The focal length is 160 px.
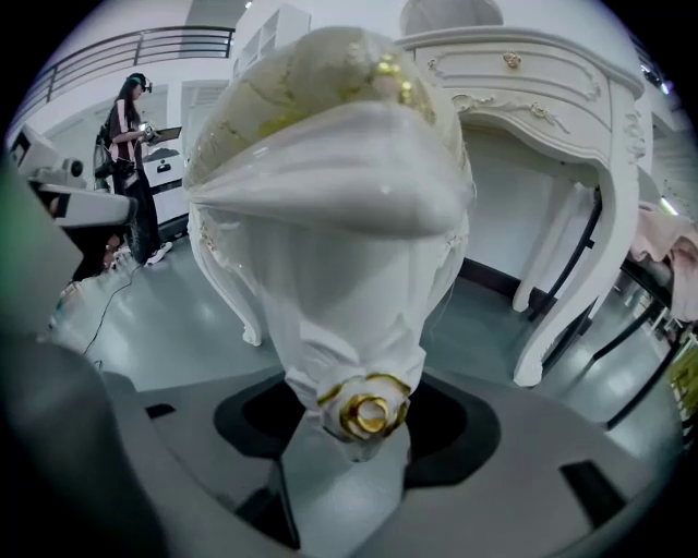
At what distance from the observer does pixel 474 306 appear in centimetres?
61.0

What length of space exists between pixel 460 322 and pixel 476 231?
0.389 meters

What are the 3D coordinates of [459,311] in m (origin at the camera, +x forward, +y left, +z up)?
(0.604, -0.439, -0.112)

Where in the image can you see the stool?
[326,164]

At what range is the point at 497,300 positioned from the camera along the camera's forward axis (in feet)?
2.009

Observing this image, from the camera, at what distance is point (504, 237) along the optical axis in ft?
1.723

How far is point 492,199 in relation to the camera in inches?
19.20

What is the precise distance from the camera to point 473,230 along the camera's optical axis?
1.962ft

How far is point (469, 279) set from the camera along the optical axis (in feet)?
2.333

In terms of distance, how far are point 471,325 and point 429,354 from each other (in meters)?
0.224

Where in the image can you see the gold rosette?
(369, 412)

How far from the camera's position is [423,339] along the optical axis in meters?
0.548

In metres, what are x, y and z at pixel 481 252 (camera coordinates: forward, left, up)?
(0.621, -0.574, 0.141)

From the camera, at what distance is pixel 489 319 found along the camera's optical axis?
1.833 ft
